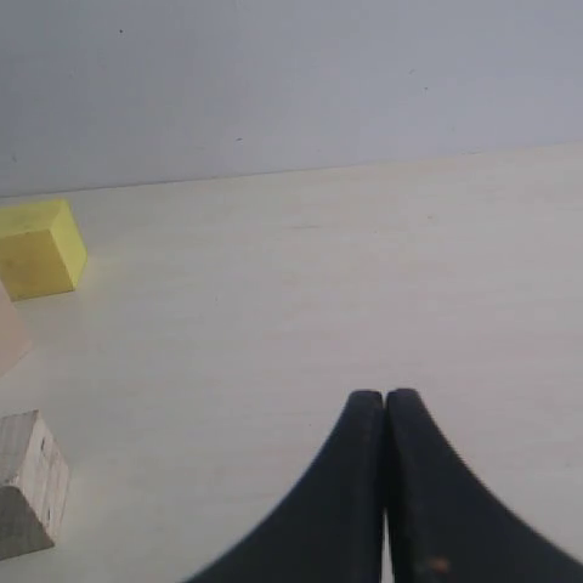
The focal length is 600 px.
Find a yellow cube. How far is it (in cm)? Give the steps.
Location: (37, 248)
Endpoints: (29, 204), (44, 294)
Size in the image = √((44 − 29)² + (294 − 204)²) = 91 px
Physical size ≈ 7.6 cm
Depth = focal length × physical size ÷ size in the image = 600 × 7.6 ÷ 91 = 50.1 cm
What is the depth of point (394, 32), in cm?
61.0
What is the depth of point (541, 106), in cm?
66.5
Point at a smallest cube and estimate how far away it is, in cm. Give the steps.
Location: (29, 470)
Endpoints: (29, 412), (29, 552)
Size in the image = 552 − 412 = 140 px
Physical size ≈ 6.9 cm
Depth = focal length × physical size ÷ size in the image = 600 × 6.9 ÷ 140 = 29.6 cm
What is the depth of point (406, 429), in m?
0.098
